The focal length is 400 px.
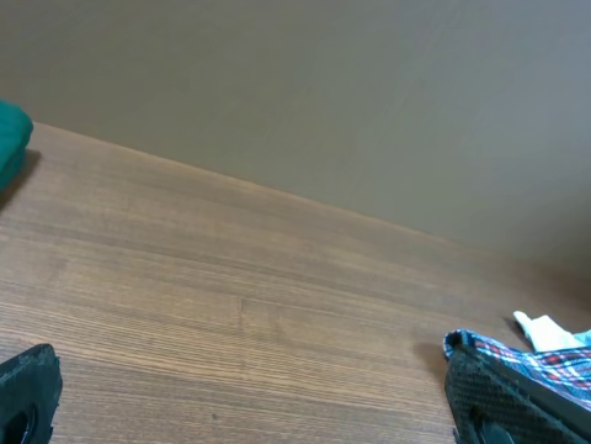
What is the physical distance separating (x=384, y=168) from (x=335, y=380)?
39.4 cm

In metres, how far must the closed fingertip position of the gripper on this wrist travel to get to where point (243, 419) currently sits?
0.21

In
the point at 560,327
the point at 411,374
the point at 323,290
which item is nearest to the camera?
the point at 411,374

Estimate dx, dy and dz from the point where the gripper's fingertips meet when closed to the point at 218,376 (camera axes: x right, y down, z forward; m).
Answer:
(-0.048, 0.083, 0.203)

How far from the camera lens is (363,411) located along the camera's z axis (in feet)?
1.07

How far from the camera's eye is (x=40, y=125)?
0.52 m

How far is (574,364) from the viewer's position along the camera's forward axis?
47.8 centimetres

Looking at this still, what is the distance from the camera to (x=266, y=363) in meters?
0.33

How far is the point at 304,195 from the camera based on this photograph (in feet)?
2.15

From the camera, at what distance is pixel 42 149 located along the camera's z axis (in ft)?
1.53

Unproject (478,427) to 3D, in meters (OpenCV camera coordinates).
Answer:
(0.038, 0.043, 0.087)

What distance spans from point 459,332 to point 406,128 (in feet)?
1.06

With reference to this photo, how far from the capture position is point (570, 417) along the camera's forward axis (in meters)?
0.07

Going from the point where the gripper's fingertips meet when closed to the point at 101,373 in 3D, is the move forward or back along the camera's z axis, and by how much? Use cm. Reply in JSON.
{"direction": "forward", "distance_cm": 16.5}

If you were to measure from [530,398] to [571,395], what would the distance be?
17.51 inches

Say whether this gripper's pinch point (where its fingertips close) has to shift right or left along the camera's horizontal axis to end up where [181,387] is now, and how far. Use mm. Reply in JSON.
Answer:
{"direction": "left", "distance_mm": 71}

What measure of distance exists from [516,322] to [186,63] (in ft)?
1.86

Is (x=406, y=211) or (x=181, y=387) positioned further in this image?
(x=406, y=211)

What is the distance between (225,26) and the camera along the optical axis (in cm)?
50.5

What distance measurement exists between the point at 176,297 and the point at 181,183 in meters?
0.23

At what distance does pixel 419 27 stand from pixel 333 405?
1.575ft

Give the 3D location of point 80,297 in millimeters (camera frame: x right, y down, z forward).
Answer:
(-173, 61, 305)

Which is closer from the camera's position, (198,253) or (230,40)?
(198,253)

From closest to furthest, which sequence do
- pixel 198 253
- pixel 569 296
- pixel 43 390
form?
pixel 43 390, pixel 198 253, pixel 569 296

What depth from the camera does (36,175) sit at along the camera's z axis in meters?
0.42

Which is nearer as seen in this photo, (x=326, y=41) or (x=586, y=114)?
(x=326, y=41)

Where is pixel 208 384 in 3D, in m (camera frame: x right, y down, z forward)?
(-0.064, 0.119, 0.288)
